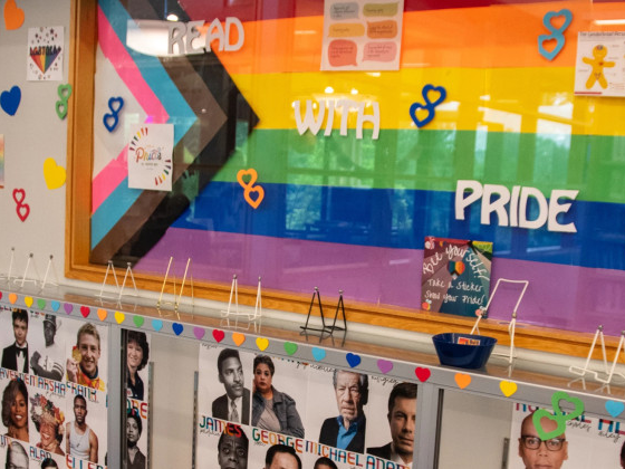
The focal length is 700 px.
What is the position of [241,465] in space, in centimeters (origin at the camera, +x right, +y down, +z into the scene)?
(-25, 81, 248)

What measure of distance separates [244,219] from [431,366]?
969 mm

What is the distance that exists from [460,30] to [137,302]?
156 cm

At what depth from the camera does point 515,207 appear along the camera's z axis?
81.7 inches

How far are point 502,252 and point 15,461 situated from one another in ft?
7.60

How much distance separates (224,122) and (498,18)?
105cm

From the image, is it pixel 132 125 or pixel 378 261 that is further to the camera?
pixel 132 125

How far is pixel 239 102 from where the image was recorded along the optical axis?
8.49 feet

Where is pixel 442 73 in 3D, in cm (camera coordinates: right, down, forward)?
(41, -50, 219)

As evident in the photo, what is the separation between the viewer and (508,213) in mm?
2090

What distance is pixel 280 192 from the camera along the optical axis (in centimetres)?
250

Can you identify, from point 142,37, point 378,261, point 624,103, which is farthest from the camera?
point 142,37

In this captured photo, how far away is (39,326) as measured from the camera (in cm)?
294

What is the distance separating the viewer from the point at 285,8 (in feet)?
8.12

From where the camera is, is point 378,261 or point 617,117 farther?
point 378,261

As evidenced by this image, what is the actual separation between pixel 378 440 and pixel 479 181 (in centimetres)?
86

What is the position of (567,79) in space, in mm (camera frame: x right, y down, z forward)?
(728, -441, 1995)

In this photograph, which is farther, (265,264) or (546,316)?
(265,264)

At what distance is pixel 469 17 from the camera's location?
2.14 meters

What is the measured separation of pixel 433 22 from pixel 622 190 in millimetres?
773

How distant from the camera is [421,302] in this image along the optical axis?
2.24 metres

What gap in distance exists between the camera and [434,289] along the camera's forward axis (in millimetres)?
2205

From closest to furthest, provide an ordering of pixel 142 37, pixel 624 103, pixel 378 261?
pixel 624 103 < pixel 378 261 < pixel 142 37
